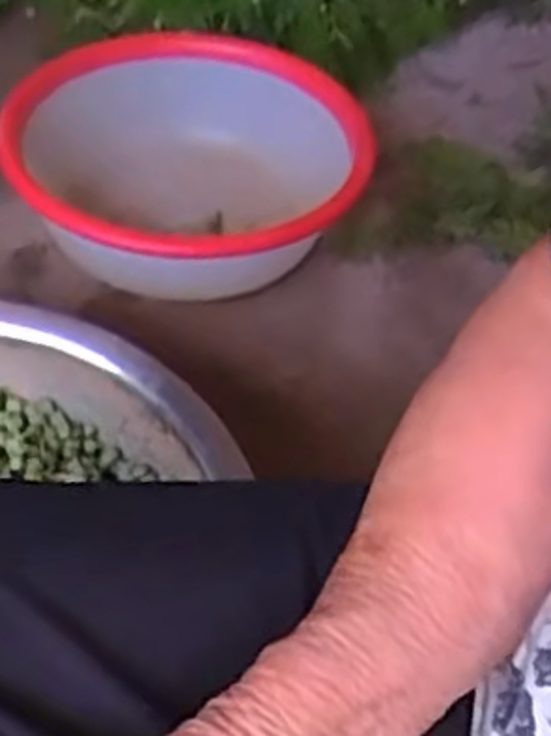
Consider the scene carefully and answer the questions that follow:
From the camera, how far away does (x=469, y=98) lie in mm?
1356

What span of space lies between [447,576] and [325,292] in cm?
76.4

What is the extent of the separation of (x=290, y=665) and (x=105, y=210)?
81.1 cm

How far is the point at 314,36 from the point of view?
1.339m

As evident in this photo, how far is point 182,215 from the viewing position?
112.0 centimetres

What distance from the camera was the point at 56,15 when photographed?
4.660 ft

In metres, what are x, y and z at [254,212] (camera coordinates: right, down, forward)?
(-0.023, -0.164, 1.143)

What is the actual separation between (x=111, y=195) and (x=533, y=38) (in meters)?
0.684

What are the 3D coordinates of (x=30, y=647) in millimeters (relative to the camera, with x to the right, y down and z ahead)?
(-82, 93, 368)

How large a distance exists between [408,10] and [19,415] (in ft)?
2.726

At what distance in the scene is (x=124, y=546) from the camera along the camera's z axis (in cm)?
38.9

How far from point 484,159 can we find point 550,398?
939 millimetres

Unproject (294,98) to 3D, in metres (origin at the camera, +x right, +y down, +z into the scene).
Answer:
(0.019, -0.284, 1.142)

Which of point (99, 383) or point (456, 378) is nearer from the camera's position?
point (456, 378)

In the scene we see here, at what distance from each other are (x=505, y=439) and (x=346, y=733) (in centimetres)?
10.3

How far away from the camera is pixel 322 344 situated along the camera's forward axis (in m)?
1.067

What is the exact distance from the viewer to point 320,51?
1.332 m

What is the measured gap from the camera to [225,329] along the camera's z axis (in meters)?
1.056

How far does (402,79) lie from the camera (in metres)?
1.358
